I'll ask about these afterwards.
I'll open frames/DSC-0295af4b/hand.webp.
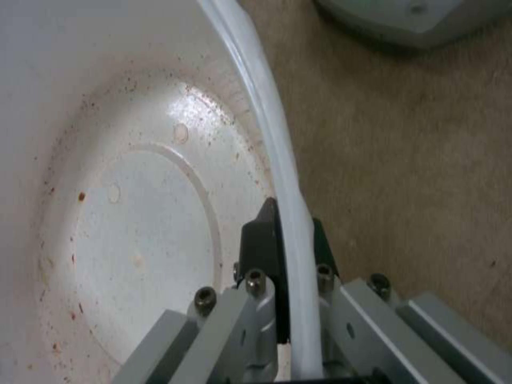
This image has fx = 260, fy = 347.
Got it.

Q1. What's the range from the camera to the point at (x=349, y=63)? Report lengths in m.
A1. approx. 0.653 metres

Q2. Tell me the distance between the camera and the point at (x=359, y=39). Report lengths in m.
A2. approx. 0.643 metres

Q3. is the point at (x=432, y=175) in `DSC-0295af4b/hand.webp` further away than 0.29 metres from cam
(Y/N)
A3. Y

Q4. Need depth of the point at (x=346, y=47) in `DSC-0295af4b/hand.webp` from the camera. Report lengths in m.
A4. approx. 0.656 metres

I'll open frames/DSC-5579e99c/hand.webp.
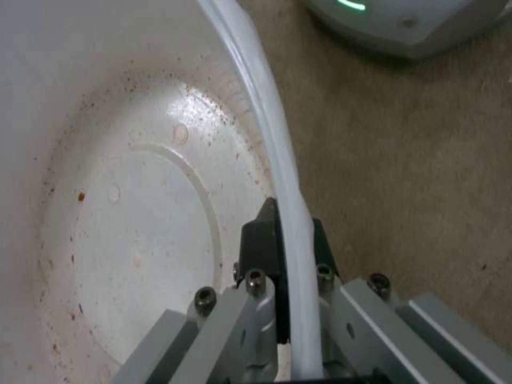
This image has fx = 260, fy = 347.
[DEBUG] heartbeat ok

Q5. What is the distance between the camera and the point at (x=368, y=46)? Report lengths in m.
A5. approx. 0.614 metres

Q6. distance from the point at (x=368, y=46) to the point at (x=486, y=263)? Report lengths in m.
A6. approx. 0.455 metres

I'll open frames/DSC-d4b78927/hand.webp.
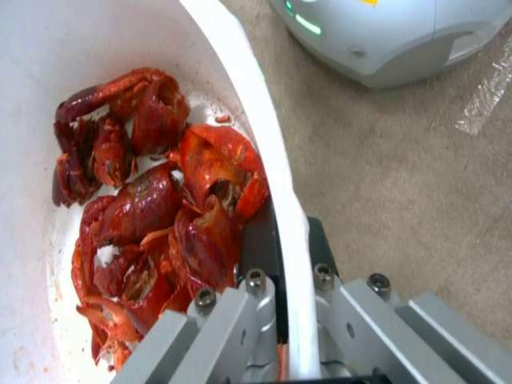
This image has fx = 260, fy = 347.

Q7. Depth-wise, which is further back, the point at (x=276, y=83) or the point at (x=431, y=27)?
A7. the point at (x=276, y=83)

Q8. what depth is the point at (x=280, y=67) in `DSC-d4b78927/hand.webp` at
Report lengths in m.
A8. approx. 0.724 metres

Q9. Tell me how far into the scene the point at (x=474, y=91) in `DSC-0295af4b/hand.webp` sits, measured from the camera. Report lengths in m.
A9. approx. 0.556 metres

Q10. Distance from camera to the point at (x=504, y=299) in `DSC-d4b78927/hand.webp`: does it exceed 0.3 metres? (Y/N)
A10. Y

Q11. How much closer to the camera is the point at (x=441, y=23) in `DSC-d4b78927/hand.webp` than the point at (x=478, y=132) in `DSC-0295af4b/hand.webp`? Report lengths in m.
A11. 0.154 metres

